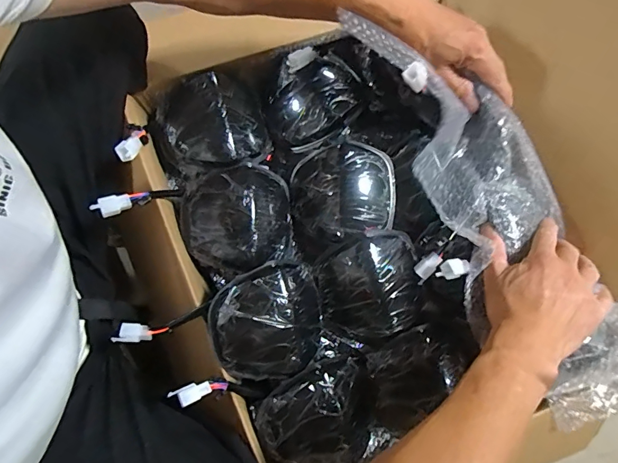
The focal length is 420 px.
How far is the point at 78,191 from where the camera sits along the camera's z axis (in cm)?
51.5

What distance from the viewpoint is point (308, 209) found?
0.510 metres

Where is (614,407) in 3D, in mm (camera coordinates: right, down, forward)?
(336, 195, 468)

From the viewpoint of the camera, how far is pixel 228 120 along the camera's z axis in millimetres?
507

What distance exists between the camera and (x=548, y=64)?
19.45 inches

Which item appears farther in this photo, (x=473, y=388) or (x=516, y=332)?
(x=516, y=332)

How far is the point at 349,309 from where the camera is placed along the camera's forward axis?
0.491 m

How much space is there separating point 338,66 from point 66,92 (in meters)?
0.318

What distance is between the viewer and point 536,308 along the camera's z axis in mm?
388

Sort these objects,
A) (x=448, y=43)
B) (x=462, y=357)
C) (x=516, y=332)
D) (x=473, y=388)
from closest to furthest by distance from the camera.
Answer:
(x=473, y=388) < (x=516, y=332) < (x=448, y=43) < (x=462, y=357)

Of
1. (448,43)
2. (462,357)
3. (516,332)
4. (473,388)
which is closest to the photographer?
(473,388)

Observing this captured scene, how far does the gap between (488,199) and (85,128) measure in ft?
1.477

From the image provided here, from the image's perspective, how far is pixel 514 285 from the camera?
410mm

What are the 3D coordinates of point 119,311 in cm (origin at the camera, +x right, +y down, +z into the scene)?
(-23.9, 10.1, 53.6)

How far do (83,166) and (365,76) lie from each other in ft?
1.198

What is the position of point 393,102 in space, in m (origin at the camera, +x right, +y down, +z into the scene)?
(0.111, -0.170, 0.556)

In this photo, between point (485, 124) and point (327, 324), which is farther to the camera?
point (327, 324)

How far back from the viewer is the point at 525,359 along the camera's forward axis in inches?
14.11

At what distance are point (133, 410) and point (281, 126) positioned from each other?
0.373 meters

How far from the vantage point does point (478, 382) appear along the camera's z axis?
0.345 meters

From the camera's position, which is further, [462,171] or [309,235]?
[309,235]

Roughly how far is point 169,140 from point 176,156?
0.020m

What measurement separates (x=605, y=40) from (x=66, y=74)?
1.850 feet
